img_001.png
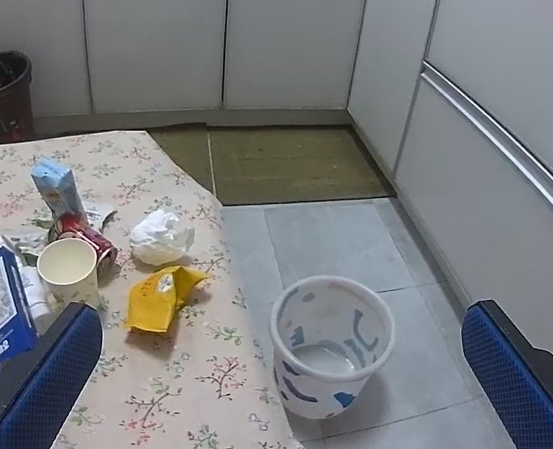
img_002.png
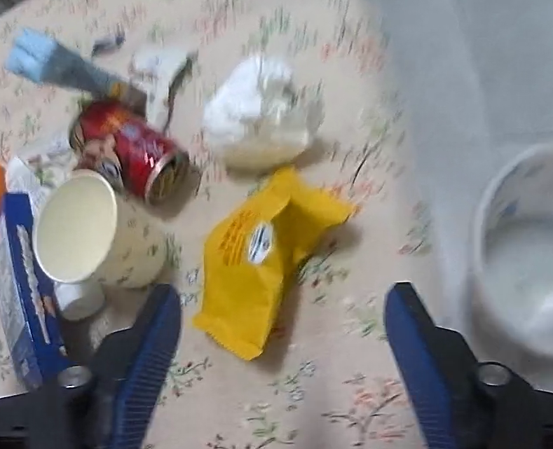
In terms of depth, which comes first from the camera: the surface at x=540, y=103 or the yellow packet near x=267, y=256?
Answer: The yellow packet near x=267, y=256
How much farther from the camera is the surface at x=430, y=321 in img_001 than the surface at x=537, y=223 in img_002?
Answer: 0.393 m
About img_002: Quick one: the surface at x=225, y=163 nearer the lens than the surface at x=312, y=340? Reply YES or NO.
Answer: NO
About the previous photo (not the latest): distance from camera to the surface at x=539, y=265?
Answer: 0.577 m
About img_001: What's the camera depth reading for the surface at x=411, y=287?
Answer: 0.912 m
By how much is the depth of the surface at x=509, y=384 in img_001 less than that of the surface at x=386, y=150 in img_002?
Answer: 0.198 m
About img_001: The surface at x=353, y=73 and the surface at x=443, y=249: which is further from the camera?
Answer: The surface at x=353, y=73
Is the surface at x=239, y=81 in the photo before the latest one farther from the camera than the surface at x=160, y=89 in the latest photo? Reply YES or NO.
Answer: YES
